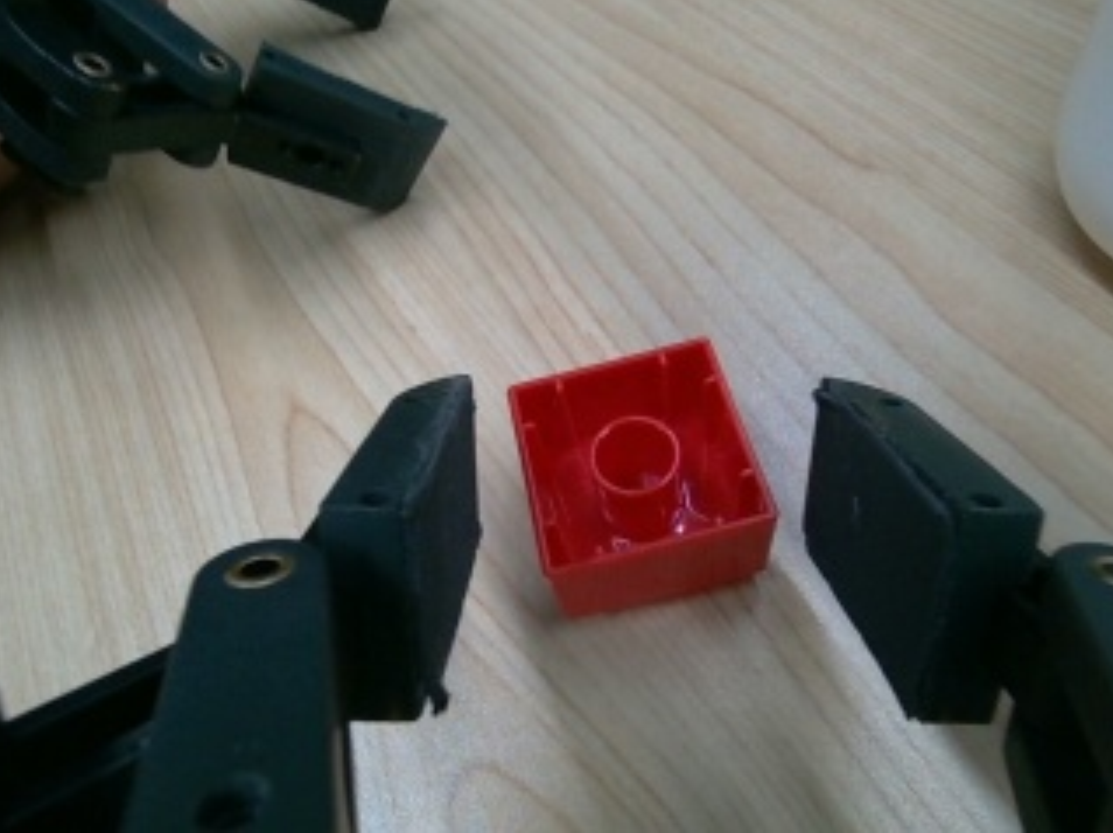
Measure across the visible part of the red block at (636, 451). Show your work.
Actual size ≈ 3.7 cm
Endpoints: (614, 360), (673, 598)
Size in the image = sqrt((673 - 614)^2 + (598 - 360)^2) = 245 px
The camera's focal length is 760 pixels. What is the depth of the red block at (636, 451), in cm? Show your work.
Depth = focal length * actual size / size in the image = 760 * 3.7 / 245 = 11.5 cm
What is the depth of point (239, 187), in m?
0.188
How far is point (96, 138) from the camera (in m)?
0.121
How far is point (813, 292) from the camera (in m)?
0.147
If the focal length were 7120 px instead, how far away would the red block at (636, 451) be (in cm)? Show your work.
Depth = focal length * actual size / size in the image = 7120 * 3.7 / 245 = 107.5 cm
